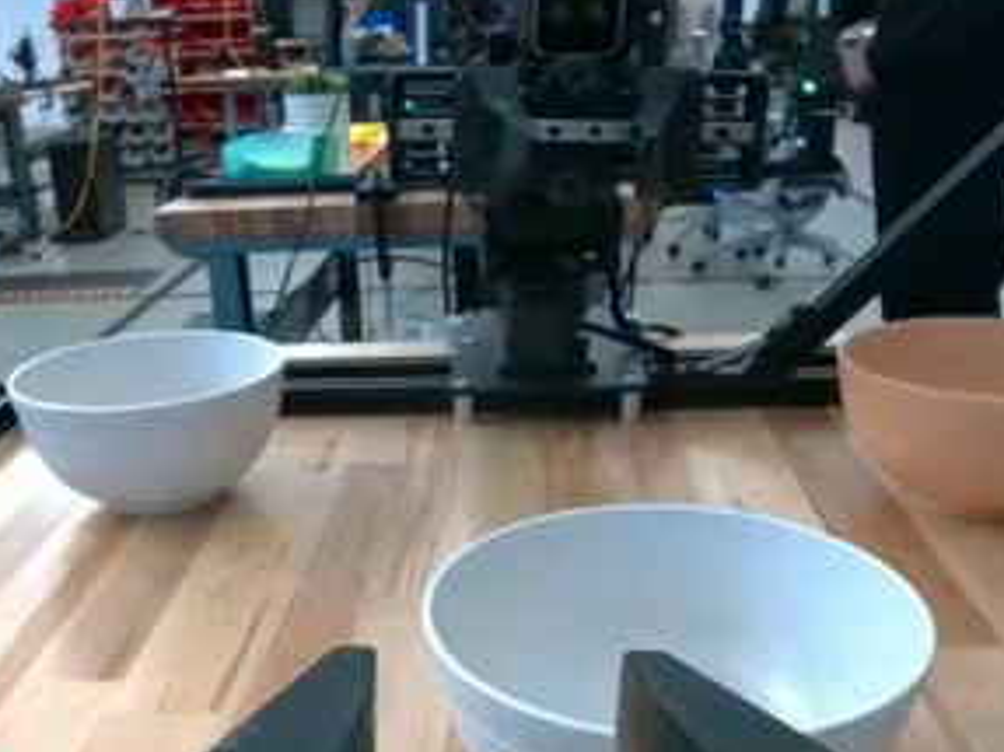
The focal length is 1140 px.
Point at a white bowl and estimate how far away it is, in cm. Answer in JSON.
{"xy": [711, 585], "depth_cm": 42.4}
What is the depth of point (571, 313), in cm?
73.4
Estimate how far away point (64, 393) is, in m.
0.657
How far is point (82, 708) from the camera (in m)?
0.445
